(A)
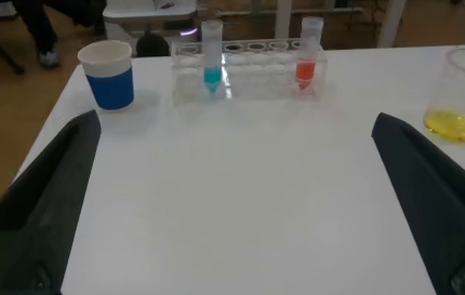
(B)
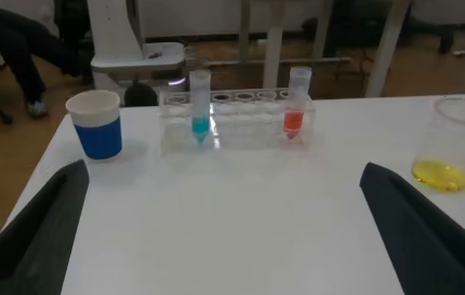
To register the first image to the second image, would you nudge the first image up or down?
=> Down
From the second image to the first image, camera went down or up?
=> Down
